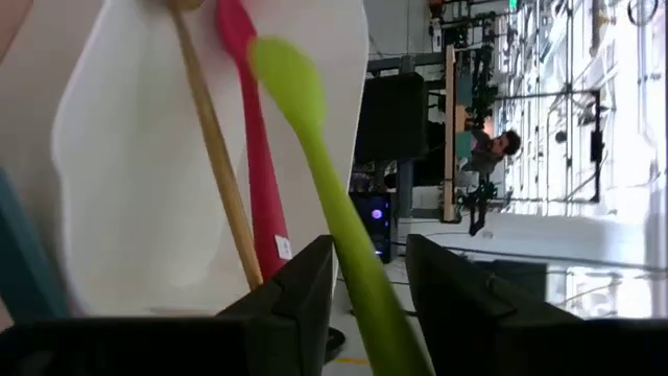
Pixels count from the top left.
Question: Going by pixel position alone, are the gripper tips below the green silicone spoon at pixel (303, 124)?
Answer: Yes.

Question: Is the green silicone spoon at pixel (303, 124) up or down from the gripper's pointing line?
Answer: Go up.

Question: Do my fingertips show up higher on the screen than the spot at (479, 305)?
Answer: Yes.

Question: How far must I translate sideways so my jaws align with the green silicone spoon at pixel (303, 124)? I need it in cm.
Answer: Approximately 2.4 cm left.

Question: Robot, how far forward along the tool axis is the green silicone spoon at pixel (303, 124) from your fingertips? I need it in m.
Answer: 0.038 m.

